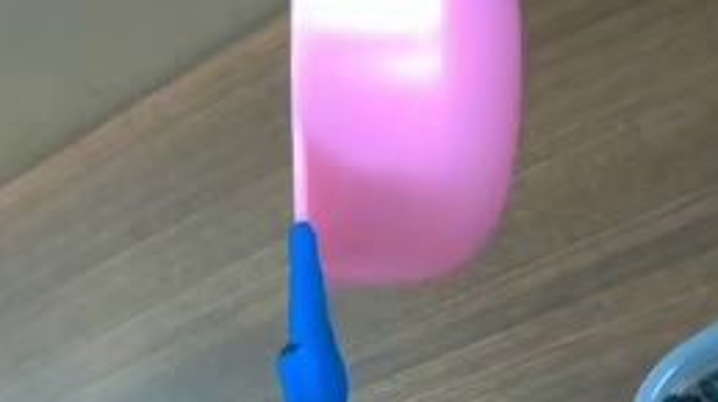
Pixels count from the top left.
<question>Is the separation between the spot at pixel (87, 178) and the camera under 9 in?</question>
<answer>no</answer>
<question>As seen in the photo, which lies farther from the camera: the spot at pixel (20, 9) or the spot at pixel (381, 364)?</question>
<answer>the spot at pixel (20, 9)</answer>
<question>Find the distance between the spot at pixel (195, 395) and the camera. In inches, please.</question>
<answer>17.5 in</answer>
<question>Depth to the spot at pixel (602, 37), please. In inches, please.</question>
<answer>16.7 in</answer>
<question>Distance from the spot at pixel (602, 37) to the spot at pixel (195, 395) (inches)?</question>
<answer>10.3 in</answer>
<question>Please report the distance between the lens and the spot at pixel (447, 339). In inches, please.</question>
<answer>15.6 in</answer>
